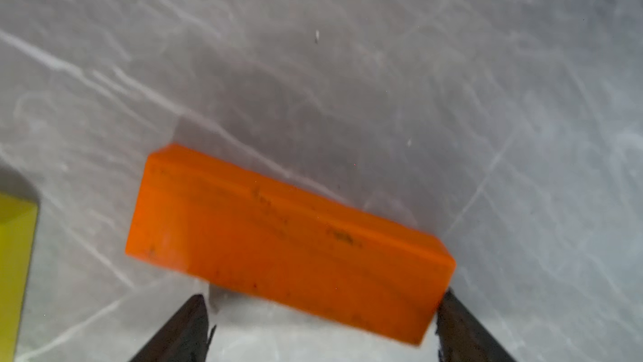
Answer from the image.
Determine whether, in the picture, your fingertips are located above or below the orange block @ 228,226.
below
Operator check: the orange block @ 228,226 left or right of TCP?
left
